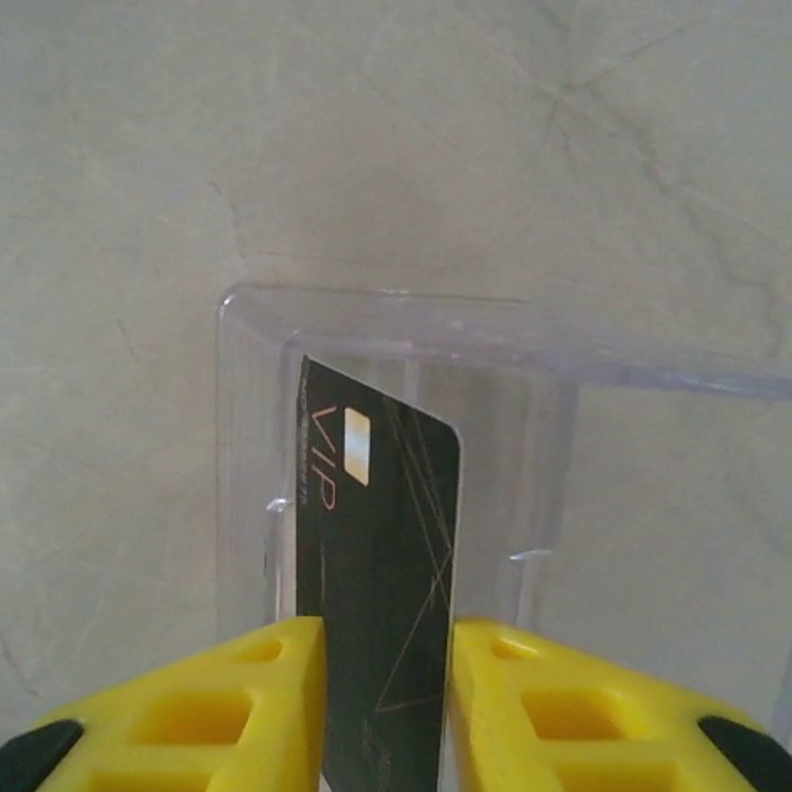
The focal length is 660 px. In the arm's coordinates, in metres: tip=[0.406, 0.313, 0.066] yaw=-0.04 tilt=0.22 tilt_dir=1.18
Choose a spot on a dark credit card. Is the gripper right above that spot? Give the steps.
Dark credit card: at (374, 536)
Where the gripper would land: (386, 652)
Gap right in the picture ≈ -0.002 m
Gap up in the picture ≈ 0.016 m
Picture right, in the arm's axes = (cos(yaw), sin(yaw)) = (cos(-0.04), sin(-0.04)) = (0.999, -0.040)
Picture up, in the arm's axes = (-sin(yaw), cos(yaw)) = (0.040, 0.999)
Move = gap right × picture right + gap up × picture up = -0.002 × (0.999, -0.040) + 0.016 × (0.040, 0.999) = (-0.001, 0.016) m
Target = tip + move = (0.406, 0.313) + (-0.001, 0.016) = (0.405, 0.329) m
Distance to move = √((-0.001)² + 0.016²) = 0.016 m
Lined up (within 0.02 m)? 0.016 < 0.02, so yes
